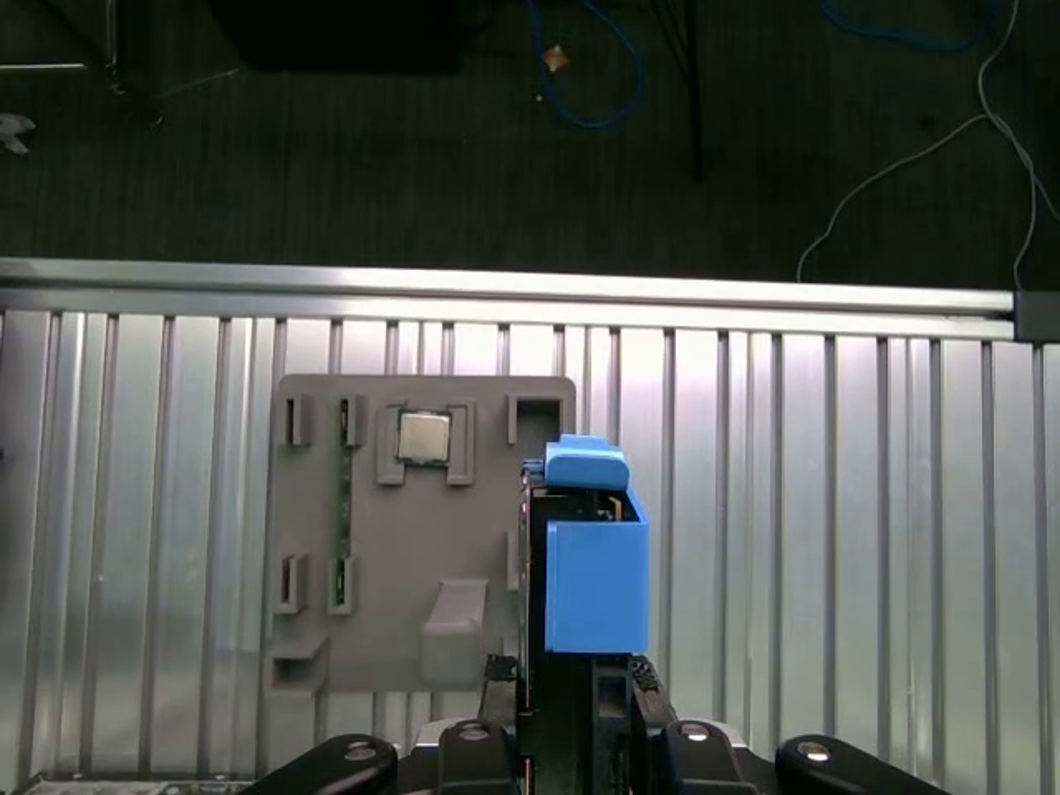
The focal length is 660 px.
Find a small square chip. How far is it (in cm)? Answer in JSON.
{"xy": [424, 436], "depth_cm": 44.1}
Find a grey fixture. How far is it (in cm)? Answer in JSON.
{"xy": [398, 563], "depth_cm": 44.8}
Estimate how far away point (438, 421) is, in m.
0.442
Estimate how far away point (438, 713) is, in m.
0.451
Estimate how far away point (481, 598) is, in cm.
39.0
